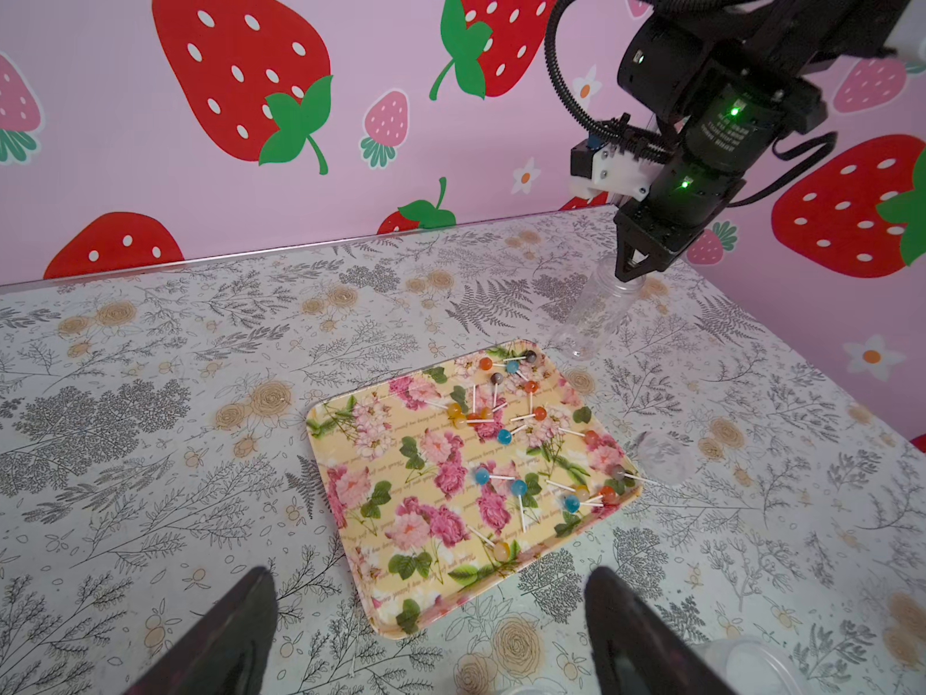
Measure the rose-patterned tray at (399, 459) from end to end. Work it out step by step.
True size ~ 29.2 cm
Opposite edges: (340, 534), (578, 393)
Size in pixels = sqrt((578 - 340)**2 + (534 - 393)**2) = 277 px
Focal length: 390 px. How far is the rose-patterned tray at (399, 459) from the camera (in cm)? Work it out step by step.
Distance = focal length * true size / size in pixels = 390 * 29.2 / 277 = 41.1 cm
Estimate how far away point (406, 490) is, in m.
0.364
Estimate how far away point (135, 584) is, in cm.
29.7
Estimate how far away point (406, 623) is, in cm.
29.8
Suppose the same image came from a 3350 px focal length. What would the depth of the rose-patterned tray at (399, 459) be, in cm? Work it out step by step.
Distance = focal length * true size / size in pixels = 3350 * 29.2 / 277 = 353.1 cm
